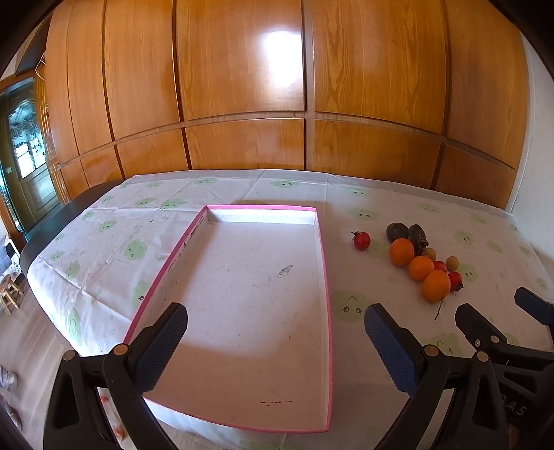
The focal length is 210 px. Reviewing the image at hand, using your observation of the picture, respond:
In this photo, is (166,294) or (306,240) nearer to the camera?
(166,294)

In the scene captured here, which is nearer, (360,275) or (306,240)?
(360,275)

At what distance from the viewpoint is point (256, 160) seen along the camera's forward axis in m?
0.578

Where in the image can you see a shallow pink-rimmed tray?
[320,264]

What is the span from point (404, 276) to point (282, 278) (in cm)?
17.1

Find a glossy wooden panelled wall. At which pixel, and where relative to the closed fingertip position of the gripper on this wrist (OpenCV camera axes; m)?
(242,104), offset (-0.087, -0.401, 0.349)

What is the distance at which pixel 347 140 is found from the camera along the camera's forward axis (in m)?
0.485

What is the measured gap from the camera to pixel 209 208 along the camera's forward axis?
13.58 inches

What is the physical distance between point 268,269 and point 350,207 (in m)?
0.228

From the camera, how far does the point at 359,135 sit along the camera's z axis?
1.540ft

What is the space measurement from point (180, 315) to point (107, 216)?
0.528 meters

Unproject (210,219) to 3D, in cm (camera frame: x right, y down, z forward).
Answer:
(-11.1, -3.7, 35.2)

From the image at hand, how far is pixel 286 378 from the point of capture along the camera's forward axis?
159 millimetres

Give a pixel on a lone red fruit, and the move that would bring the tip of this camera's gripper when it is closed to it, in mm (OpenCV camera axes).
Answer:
[361, 240], offset (124, -36, 160)

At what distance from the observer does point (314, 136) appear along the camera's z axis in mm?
503

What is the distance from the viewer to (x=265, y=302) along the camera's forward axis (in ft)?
0.742

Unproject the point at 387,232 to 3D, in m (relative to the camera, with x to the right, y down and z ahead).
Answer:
(0.182, -0.014, 0.312)

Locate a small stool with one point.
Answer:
(5, 287)

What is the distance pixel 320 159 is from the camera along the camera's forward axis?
0.538m

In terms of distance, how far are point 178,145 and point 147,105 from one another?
0.199m

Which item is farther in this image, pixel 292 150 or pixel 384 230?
pixel 292 150
